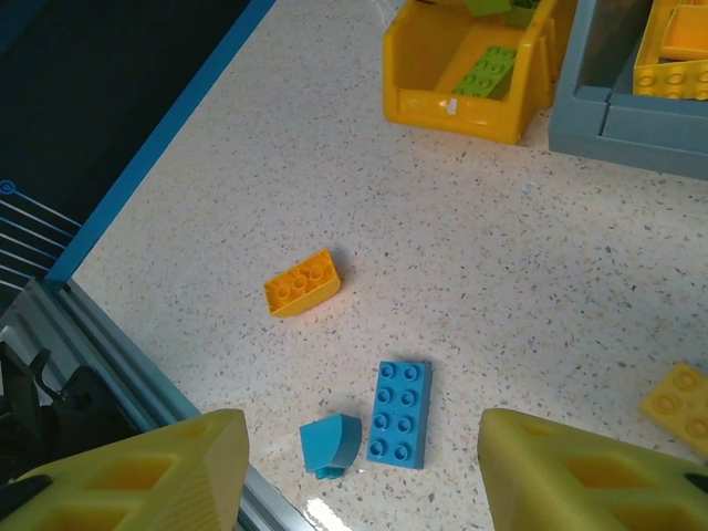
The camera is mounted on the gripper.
Query: Is the fingertip distance to the blue wedge at (330, 445) shorter than 39 centimeters?
Result: Yes.
Query: Please report the distance between the fingertips and the blue brick at (398, 414).
Result: 19.0 centimeters.
